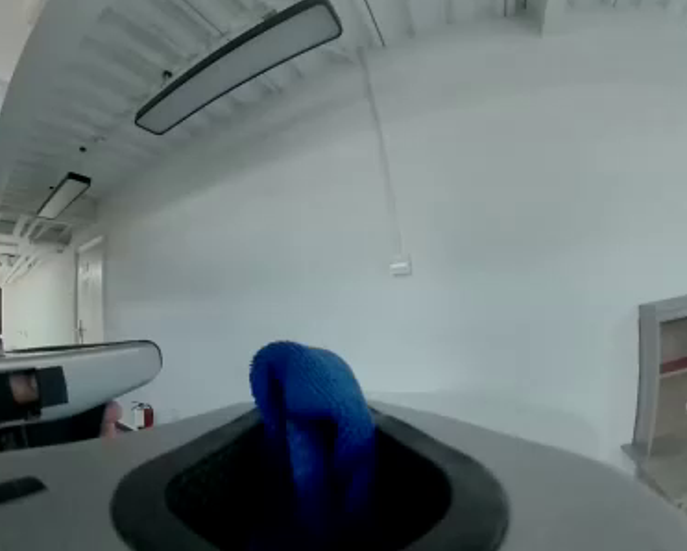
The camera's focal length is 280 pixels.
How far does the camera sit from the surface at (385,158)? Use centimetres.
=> Approximately 129.1 cm.
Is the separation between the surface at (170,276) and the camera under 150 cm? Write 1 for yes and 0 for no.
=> 0
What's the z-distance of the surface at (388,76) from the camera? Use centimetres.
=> Roughly 129.2 cm from the viewpoint.
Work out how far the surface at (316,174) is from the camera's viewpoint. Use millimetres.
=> Roughly 1425 mm from the viewpoint.
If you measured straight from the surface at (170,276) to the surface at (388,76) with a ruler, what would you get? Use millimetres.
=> Straight line: 1985 mm.
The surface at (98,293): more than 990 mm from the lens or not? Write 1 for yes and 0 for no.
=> 1
